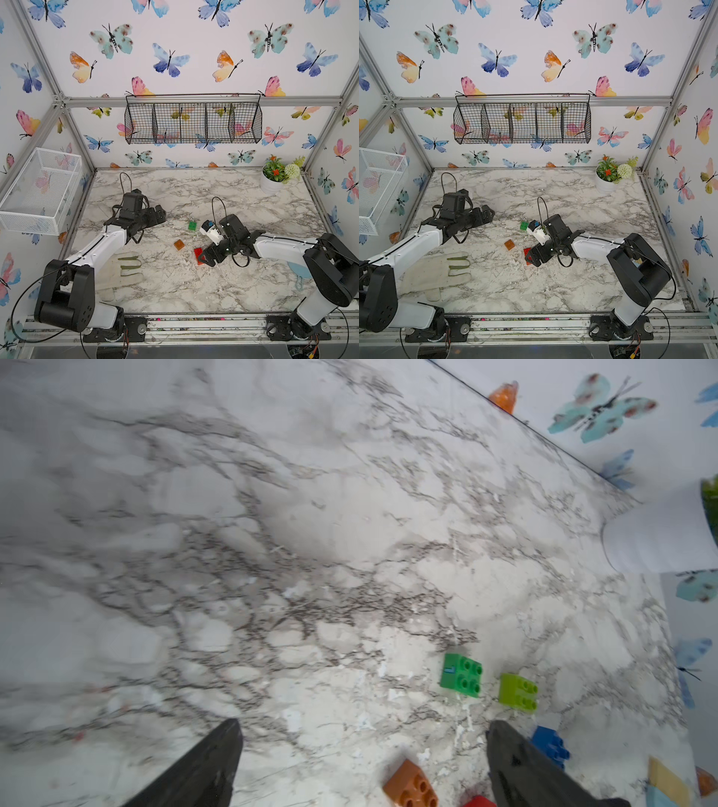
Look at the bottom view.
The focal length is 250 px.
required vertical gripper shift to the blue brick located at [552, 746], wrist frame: Down: 18.1 centimetres.
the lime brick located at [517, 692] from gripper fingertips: 24.4 centimetres.
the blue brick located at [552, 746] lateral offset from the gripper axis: Right: 20.8 centimetres.
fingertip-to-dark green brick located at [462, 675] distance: 17.8 centimetres.
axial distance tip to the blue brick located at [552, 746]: 10.9 centimetres.
